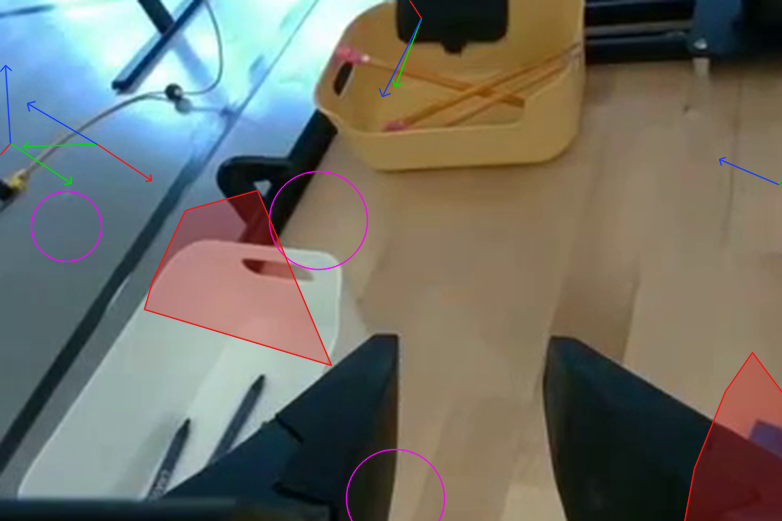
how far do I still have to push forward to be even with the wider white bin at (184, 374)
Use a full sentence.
Looking down the gripper's axis, the fingertips are behind the wider white bin at (184, 374) by 32.7 centimetres.
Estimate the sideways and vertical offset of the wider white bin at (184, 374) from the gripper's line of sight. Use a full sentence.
The gripper is lined up with the wider white bin at (184, 374) once it moves 17.0 centimetres to the left and 19.0 centimetres down.
